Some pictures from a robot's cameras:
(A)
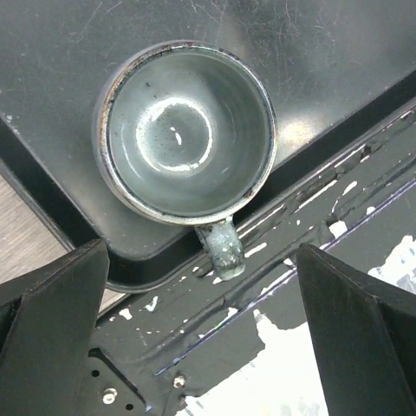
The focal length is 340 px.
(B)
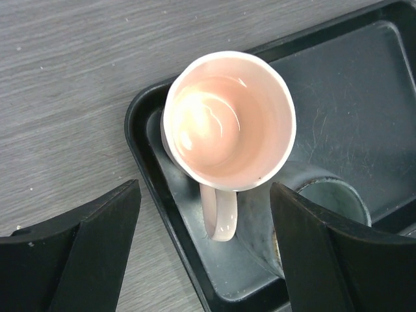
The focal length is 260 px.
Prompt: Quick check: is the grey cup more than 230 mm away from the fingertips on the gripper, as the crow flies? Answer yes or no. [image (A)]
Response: no

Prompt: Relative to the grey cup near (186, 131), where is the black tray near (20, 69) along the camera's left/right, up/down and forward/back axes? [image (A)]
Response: 101 mm to the left, then 34 mm up, then 23 mm back

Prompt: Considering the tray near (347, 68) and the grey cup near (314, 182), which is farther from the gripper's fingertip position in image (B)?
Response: the tray

